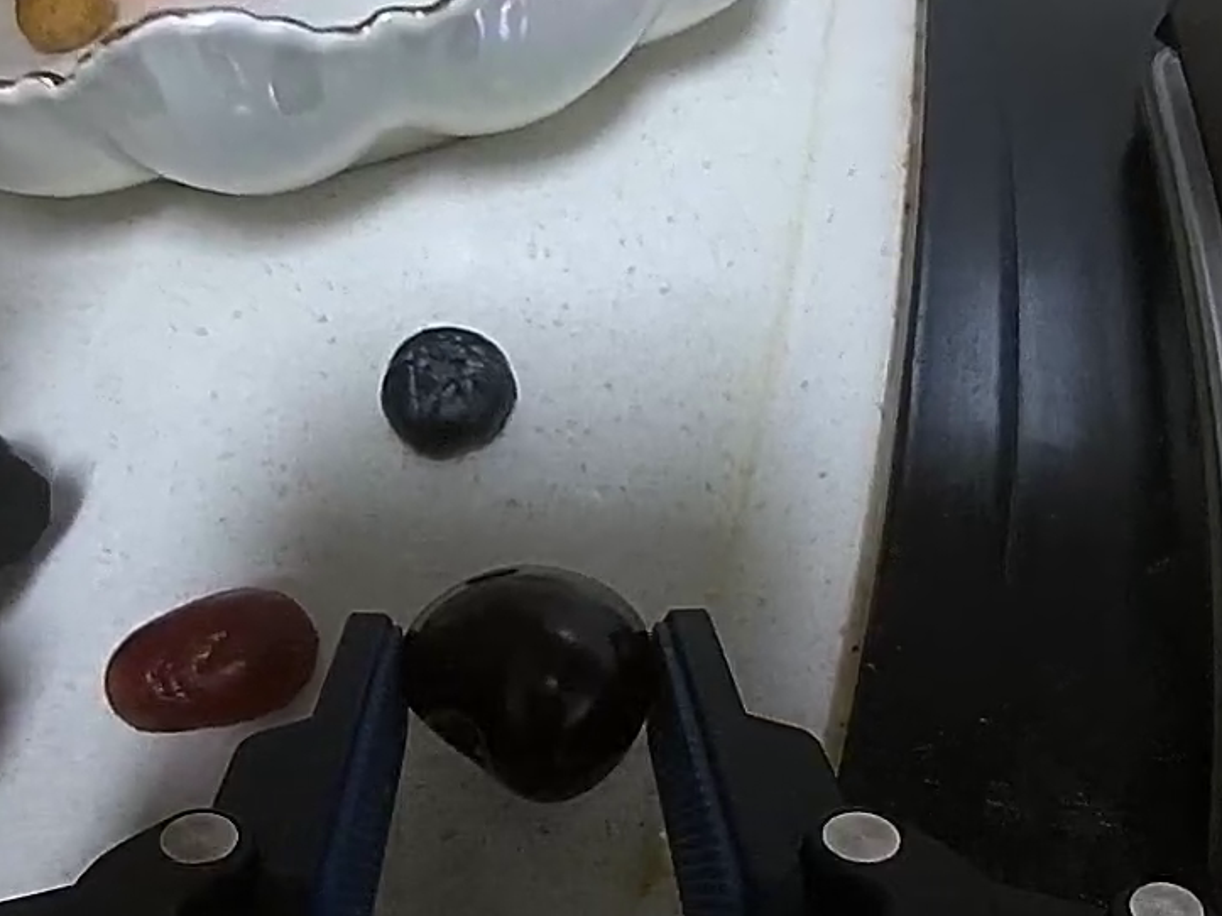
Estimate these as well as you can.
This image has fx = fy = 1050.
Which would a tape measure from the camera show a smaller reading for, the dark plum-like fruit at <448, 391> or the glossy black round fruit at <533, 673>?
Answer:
the glossy black round fruit
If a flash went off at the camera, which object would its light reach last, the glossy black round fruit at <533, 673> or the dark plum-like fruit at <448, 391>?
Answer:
the dark plum-like fruit
